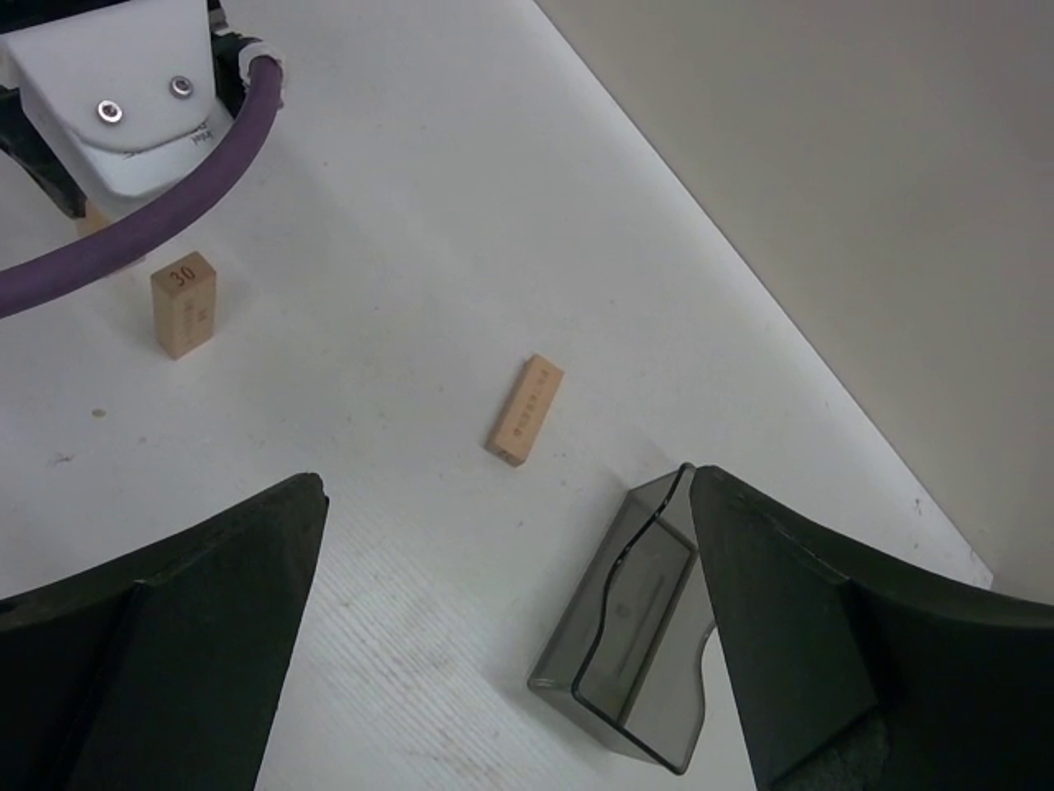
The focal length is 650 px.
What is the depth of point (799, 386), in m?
0.580
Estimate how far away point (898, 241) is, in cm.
49.9
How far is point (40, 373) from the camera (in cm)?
32.3
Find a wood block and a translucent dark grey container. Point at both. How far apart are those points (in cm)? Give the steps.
Wood block: pixel (514, 435), depth ≈ 41.9 cm
Translucent dark grey container: pixel (638, 701), depth ≈ 40.0 cm
Offset in the image plane ≈ 18.0 cm
Depth offset = 41.9 − 40.0 = 1.9 cm
Straight-line distance = √(offset in the image plane² + depth offset²) = √(18.0² + 1.9²) = 18.1 cm
